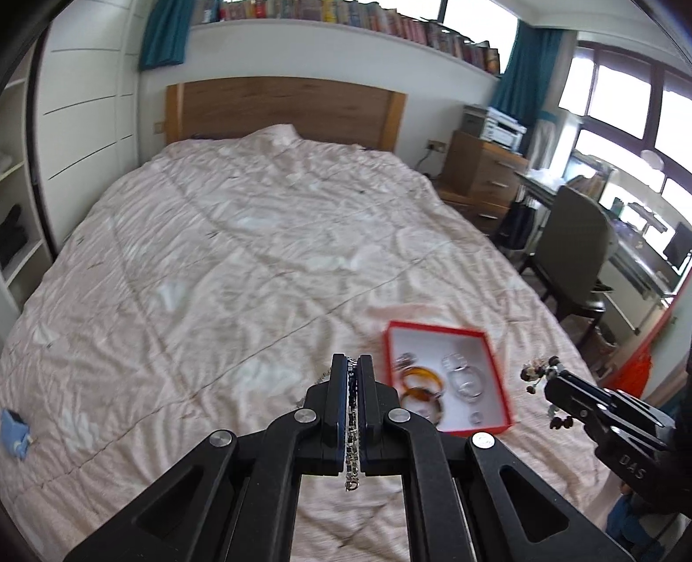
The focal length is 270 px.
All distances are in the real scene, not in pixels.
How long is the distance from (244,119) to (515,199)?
1.976m

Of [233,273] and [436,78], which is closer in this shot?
[233,273]

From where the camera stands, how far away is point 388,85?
1.444m

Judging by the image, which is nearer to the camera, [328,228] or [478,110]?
[328,228]

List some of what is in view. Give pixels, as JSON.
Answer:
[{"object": "thin silver chain", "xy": [353, 437]}]

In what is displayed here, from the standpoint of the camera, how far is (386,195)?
1.063 meters

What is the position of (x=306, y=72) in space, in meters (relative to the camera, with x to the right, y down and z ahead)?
(-0.254, -1.312, 1.312)

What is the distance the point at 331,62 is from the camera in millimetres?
1296

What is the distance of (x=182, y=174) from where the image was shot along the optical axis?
92.9cm

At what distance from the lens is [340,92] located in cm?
139.9

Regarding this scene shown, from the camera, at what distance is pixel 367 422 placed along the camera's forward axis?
7.2cm

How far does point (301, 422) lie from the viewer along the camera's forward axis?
7.4cm

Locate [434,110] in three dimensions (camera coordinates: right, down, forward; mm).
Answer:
(627, -1235, 1593)

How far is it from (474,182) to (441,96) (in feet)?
2.266

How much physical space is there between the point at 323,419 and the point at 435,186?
1902mm

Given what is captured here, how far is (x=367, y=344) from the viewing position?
17.84 inches

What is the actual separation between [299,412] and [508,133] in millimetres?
2133

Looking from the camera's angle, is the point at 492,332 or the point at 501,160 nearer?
the point at 492,332
